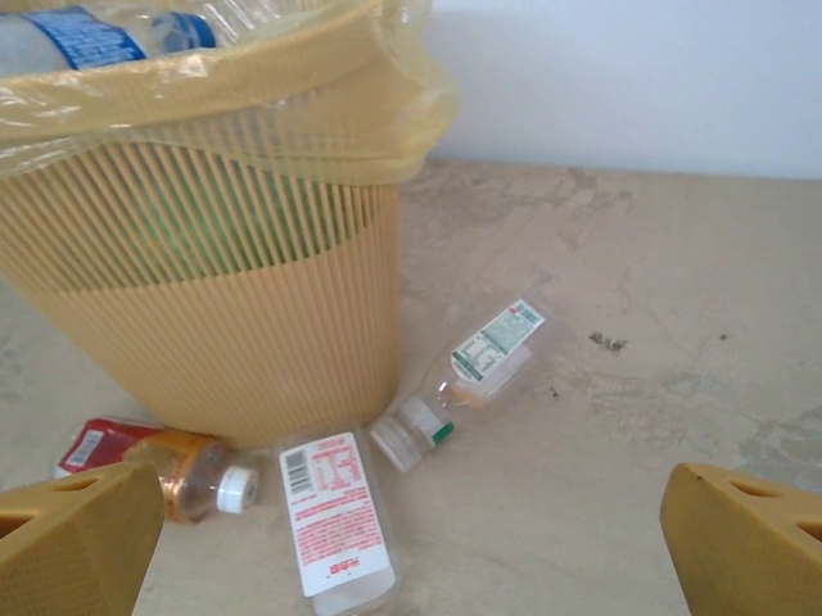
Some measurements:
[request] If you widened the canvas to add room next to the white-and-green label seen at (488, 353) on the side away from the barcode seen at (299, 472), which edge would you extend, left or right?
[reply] Right.
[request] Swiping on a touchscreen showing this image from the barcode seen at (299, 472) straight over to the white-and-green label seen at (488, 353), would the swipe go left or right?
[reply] Right.
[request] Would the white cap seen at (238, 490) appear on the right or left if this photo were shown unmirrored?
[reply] Left.
